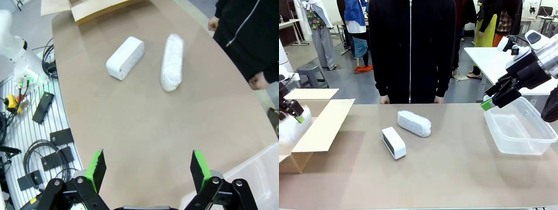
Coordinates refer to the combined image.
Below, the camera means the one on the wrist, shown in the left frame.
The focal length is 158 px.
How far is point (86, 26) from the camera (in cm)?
60.6
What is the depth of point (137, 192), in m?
0.376
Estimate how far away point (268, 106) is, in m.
1.321
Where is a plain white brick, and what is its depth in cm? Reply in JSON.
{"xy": [125, 58], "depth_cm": 43.7}
